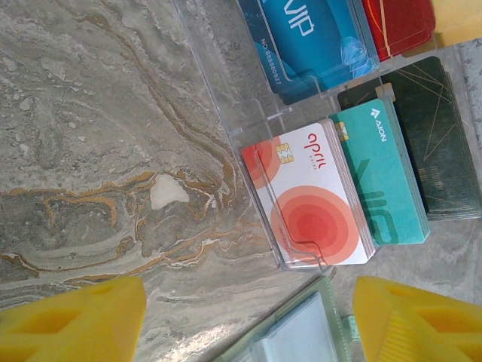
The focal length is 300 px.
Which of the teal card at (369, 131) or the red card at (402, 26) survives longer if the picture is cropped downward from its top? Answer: the teal card
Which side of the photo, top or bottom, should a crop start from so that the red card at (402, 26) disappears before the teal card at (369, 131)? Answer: top
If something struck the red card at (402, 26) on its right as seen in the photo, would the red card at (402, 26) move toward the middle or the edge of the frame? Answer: the middle
